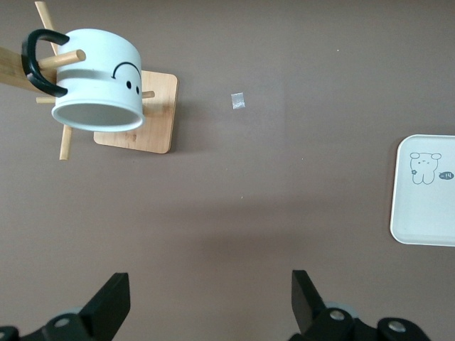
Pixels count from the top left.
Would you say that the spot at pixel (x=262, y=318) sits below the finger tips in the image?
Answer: yes
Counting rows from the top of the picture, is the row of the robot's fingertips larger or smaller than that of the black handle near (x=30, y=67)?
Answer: larger
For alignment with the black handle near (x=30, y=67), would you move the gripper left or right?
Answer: left
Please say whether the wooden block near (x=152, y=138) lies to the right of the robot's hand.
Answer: no
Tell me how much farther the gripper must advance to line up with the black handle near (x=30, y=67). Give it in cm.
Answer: 9.3 cm
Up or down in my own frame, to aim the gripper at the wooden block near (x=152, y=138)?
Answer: up
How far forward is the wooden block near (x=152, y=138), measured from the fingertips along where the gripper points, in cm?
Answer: 40.8 cm
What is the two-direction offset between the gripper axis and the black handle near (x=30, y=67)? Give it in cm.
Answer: 16.7 cm to the left / 15.0 cm up
